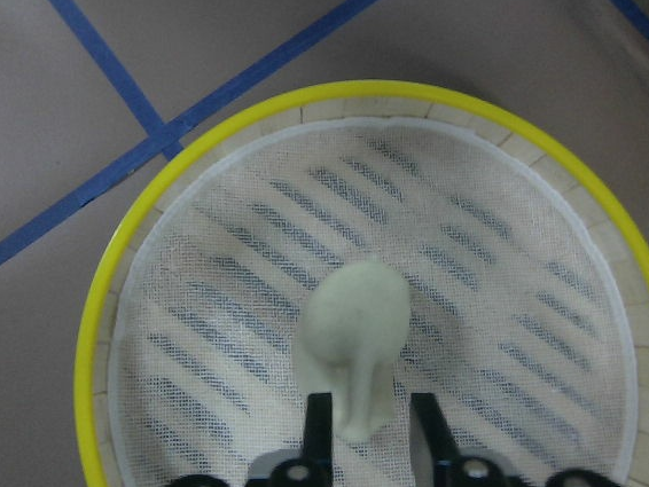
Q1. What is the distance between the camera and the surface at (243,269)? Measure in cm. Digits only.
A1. 23.7

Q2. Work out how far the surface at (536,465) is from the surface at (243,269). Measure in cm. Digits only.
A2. 15.4

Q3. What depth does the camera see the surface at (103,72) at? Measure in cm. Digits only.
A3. 26.6

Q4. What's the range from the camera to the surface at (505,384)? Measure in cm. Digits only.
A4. 23.4

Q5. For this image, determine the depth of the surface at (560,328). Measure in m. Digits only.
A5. 0.237

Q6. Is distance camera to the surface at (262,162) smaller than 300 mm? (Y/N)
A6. Y

